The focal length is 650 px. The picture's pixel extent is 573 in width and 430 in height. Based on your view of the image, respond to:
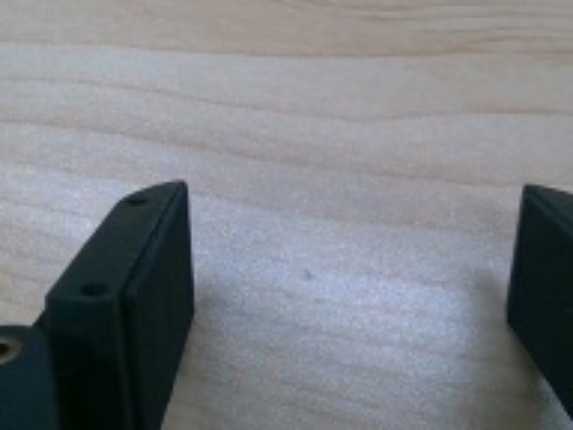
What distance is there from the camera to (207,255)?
112 millimetres

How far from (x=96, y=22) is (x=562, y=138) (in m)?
0.10

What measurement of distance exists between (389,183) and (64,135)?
6.2cm

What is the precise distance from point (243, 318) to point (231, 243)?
0.01 meters

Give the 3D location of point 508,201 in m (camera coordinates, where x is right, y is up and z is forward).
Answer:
(0.040, 0.002, 0.116)

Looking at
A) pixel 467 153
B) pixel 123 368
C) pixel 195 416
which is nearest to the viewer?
pixel 123 368

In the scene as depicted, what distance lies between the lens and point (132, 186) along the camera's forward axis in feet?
0.39

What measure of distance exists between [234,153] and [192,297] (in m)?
0.03

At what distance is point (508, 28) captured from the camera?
0.14m

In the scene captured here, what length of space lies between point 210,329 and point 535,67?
84 mm

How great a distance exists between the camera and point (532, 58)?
13.2 cm

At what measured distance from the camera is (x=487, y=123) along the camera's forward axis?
0.407 ft

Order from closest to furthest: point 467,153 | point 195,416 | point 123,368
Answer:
point 123,368, point 195,416, point 467,153

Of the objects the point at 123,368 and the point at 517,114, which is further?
the point at 517,114

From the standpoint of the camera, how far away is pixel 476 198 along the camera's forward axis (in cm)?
11.6

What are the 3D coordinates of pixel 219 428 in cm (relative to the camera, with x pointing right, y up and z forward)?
(-1.0, -3.2, 9.8)

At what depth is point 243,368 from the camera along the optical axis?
10.3 centimetres

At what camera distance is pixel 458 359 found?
0.10m

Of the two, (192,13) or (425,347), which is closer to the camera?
(425,347)

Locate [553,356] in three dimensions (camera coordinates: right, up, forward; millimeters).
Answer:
(34, -18, 81)

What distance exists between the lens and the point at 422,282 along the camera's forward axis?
0.11 m

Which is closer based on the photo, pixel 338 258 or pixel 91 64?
pixel 338 258
